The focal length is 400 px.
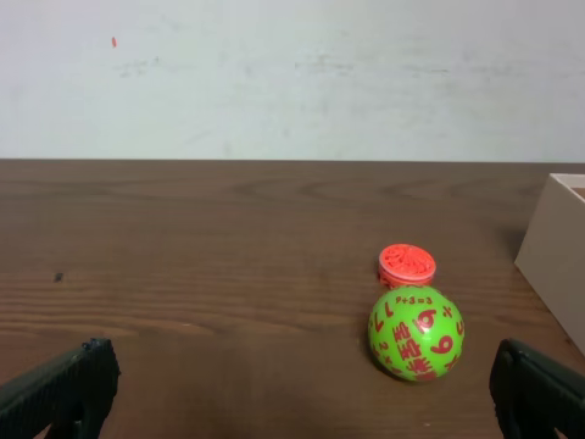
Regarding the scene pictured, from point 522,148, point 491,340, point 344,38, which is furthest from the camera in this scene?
point 522,148

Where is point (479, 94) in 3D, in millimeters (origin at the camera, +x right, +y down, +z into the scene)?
(274, -183, 572)

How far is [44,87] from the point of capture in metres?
0.553

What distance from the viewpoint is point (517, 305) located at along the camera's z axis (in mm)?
356

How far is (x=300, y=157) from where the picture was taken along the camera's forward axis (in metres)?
0.617

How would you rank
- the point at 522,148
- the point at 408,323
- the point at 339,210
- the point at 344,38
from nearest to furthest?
the point at 408,323, the point at 339,210, the point at 344,38, the point at 522,148

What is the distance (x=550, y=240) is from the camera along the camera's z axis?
348 mm

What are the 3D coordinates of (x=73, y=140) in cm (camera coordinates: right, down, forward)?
(-32.8, -11.8, 59.5)

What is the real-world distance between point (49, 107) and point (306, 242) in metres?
0.429

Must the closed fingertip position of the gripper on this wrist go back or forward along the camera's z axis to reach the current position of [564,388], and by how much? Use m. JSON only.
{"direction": "back", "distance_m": 0.026}

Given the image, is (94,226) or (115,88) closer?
(94,226)

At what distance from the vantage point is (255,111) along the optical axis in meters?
0.578

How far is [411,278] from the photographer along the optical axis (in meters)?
0.351

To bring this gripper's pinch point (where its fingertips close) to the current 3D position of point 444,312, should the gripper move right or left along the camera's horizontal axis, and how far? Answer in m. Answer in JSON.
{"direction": "right", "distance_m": 0.100}

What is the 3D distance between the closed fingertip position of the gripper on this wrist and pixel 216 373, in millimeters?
218

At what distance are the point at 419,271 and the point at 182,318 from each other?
0.699ft

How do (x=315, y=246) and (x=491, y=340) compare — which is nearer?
(x=491, y=340)

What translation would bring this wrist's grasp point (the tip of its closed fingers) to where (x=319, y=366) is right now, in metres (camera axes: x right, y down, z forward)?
(0.020, 0.077, 0.202)

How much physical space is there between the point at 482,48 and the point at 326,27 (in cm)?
21.9

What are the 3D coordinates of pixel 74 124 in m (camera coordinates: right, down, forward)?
(-0.319, -0.138, 0.581)

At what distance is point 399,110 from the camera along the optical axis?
0.582 m

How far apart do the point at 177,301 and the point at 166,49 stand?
0.356m

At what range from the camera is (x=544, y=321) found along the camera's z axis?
33.9cm

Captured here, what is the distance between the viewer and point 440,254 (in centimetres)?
42.1

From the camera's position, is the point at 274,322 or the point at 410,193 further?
the point at 410,193

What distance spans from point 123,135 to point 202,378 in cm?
43.2

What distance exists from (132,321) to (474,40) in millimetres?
543
